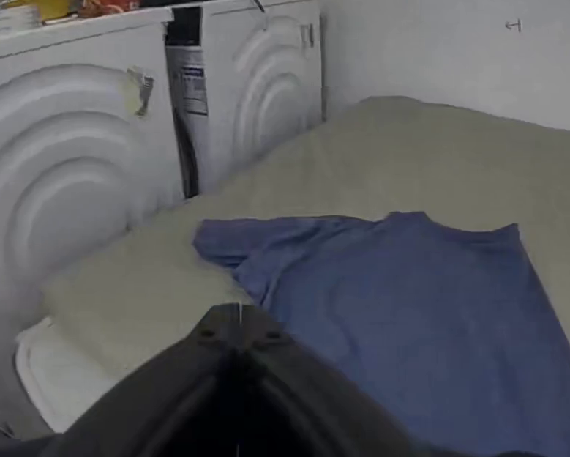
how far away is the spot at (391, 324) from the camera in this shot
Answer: 18.7 inches
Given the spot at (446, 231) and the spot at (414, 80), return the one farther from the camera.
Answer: the spot at (414, 80)
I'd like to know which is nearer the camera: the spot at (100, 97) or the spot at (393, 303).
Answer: the spot at (393, 303)
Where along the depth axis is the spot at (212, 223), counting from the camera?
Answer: 24.9 inches
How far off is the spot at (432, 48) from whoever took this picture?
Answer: 45.7 inches
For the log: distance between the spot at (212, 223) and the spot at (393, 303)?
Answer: 11.5 inches
